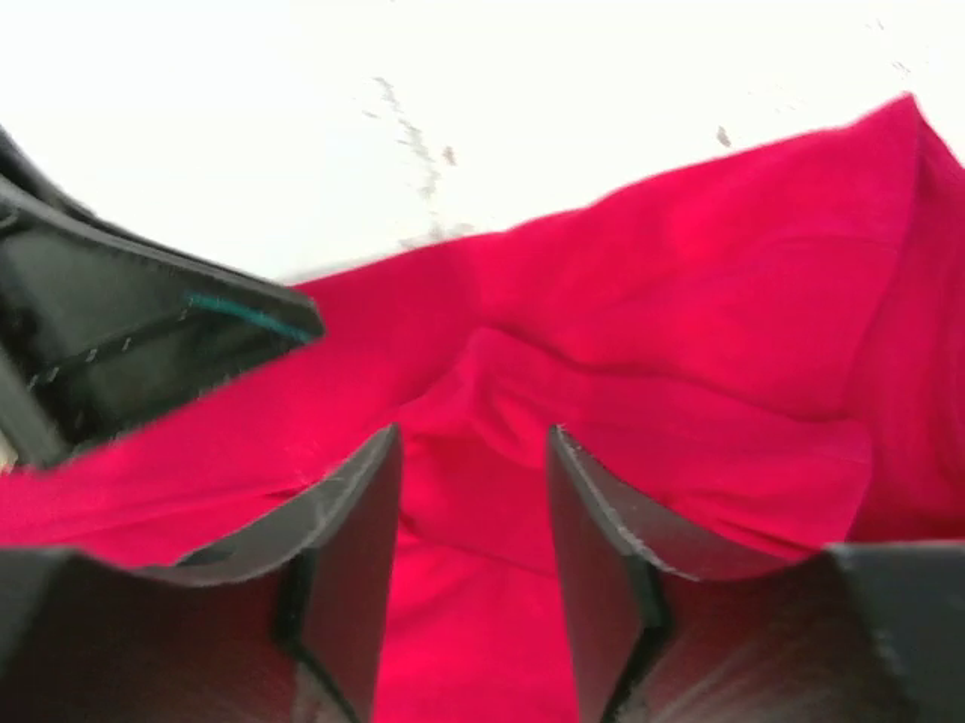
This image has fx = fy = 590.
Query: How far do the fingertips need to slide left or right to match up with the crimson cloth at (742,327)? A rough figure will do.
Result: 10cm to the right
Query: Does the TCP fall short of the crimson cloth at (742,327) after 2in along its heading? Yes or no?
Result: yes
